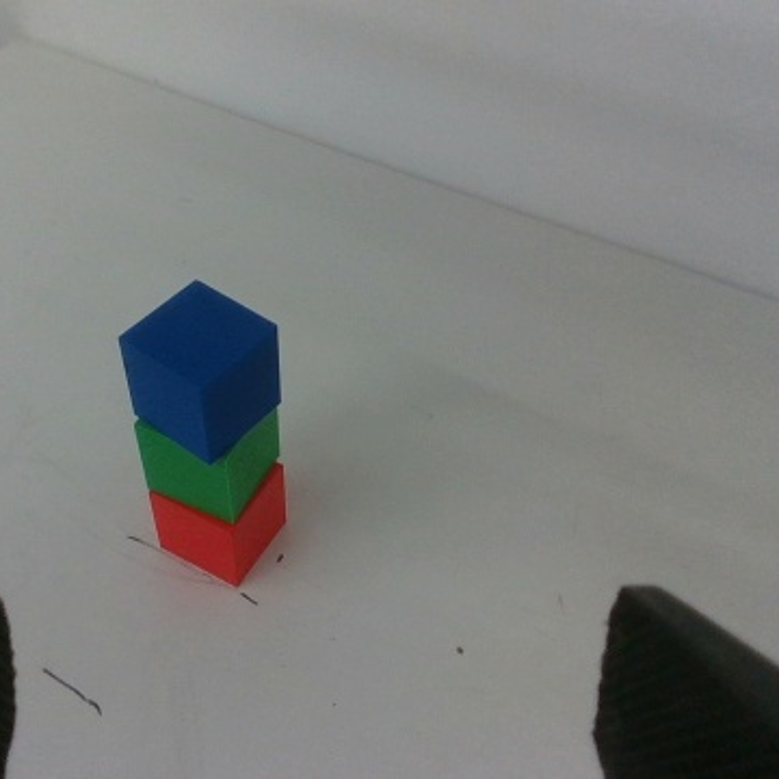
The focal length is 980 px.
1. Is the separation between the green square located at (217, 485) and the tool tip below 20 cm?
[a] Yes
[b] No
b
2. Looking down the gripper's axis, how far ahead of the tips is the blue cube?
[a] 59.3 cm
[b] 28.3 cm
b
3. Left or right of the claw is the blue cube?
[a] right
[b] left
b
